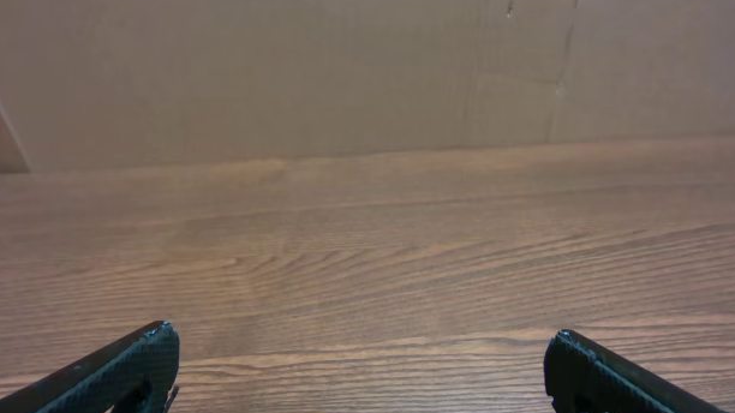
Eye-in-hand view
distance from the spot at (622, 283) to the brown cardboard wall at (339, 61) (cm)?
About 43.6 centimeters.
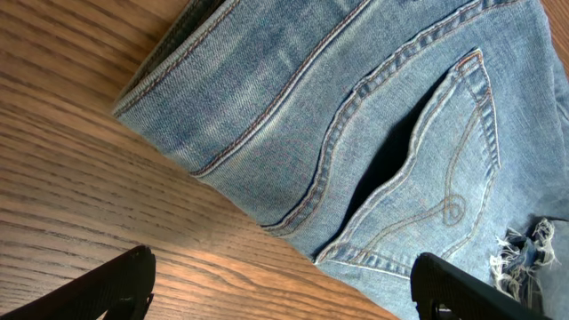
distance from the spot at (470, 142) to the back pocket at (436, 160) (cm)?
About 3.7 centimeters.
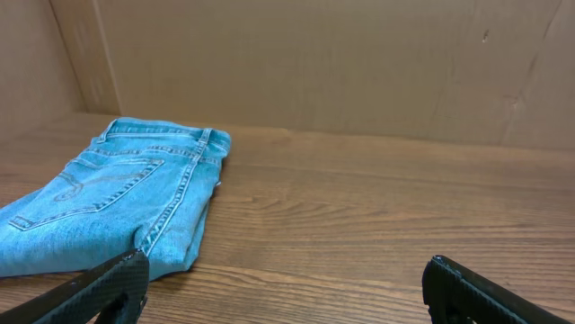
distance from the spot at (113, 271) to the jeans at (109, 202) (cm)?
About 26.2 centimeters.
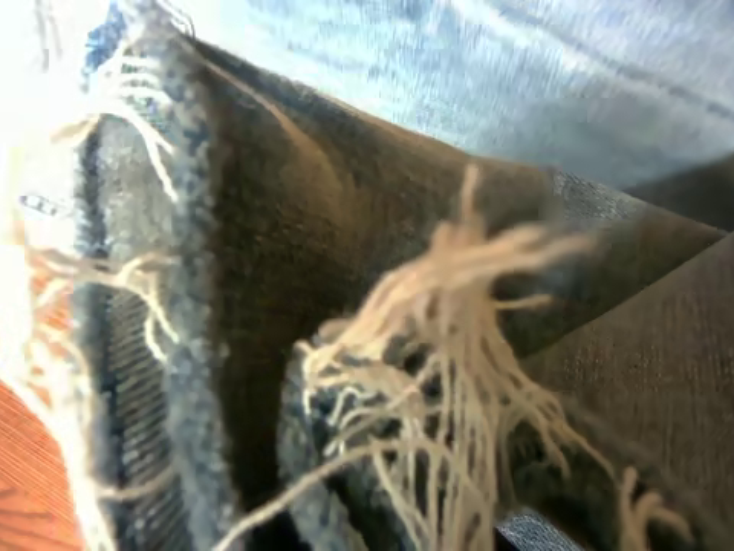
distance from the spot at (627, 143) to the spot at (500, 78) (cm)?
About 5.1 centimeters.
